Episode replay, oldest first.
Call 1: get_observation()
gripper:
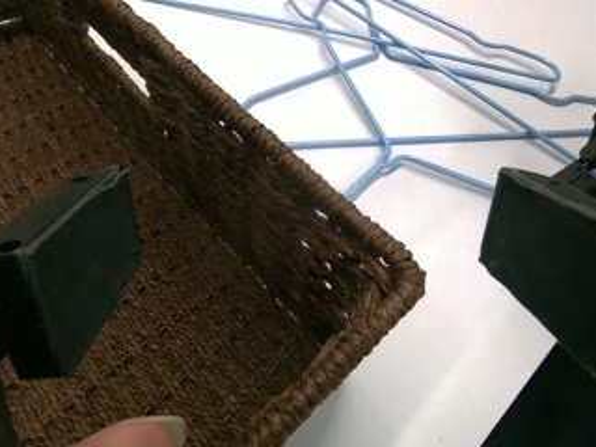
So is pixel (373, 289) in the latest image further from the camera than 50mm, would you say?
Yes.
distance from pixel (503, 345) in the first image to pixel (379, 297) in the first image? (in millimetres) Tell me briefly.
It comes to 156mm.
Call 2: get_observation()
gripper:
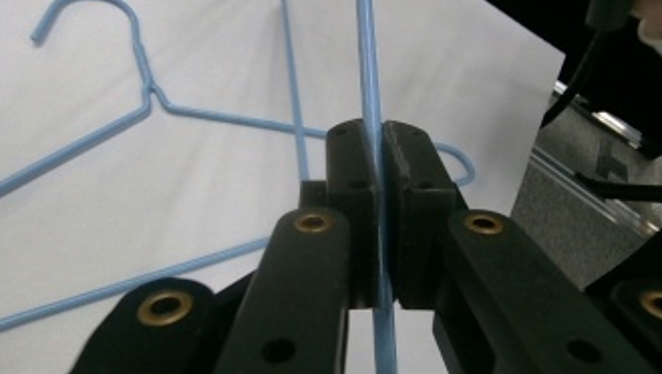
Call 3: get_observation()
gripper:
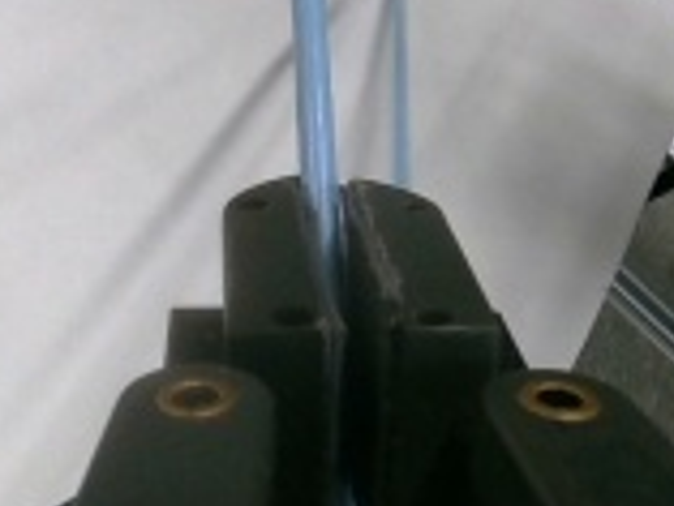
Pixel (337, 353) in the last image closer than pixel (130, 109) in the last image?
Yes.
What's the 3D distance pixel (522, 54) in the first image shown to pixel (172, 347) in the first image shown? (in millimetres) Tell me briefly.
Close to 391mm.
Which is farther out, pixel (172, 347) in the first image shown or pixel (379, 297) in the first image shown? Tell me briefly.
Pixel (172, 347) in the first image shown is more distant.
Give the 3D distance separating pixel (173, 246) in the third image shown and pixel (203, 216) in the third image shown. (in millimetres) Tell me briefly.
Around 15mm.
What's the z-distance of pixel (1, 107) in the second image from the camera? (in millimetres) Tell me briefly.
The camera is 240mm from pixel (1, 107) in the second image.
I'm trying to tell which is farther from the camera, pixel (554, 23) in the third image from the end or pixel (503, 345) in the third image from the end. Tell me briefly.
Pixel (554, 23) in the third image from the end is further away.
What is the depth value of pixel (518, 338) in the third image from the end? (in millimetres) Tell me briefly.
233mm, roughly.
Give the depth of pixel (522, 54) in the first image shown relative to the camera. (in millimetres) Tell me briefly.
About 378mm.
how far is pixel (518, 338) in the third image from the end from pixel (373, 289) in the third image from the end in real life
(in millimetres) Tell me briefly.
Best guess: 163mm.
